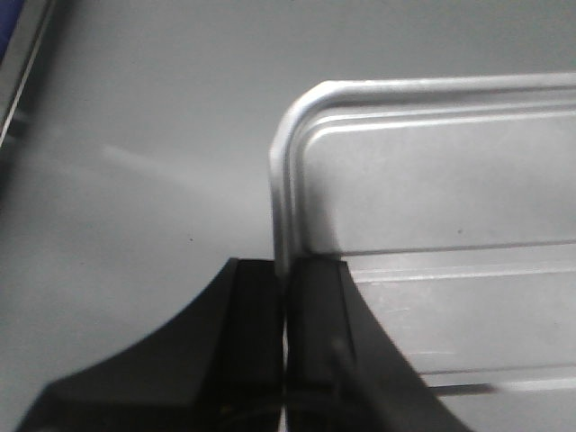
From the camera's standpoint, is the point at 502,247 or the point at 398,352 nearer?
the point at 398,352

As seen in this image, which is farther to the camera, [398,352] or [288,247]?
[288,247]

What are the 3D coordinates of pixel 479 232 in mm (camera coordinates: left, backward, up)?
(-59, -132, -11)

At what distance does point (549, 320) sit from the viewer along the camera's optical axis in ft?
0.461

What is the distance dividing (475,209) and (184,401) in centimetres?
10.6

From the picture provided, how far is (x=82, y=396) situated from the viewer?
0.054m

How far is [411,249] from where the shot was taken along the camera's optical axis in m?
0.132

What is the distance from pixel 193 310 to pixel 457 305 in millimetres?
87

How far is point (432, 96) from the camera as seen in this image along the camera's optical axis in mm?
126

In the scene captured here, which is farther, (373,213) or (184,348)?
(373,213)

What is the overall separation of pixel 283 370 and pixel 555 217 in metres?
0.099

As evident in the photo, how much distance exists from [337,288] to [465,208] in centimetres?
5.6

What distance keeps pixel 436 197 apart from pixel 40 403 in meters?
0.111

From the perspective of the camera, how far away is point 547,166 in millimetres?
131

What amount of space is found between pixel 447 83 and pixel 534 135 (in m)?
0.031

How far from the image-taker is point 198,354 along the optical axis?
2.80 inches

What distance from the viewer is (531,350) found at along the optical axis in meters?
0.142

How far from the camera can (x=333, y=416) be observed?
70 mm

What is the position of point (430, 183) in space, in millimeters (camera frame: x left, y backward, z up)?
(-45, -130, 4)

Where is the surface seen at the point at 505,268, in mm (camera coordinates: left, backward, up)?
(-68, -135, -22)

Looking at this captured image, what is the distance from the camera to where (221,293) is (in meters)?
0.096
